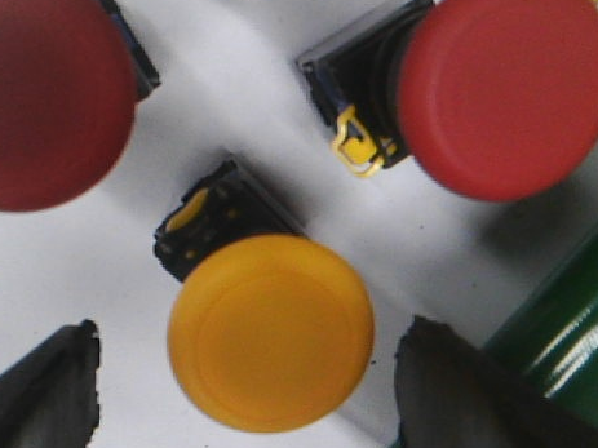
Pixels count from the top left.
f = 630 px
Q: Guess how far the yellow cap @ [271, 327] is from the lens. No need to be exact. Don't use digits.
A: Eleven centimetres.
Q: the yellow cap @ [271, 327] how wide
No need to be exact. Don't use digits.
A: Four centimetres.
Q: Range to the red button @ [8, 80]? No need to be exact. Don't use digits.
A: Ten centimetres.
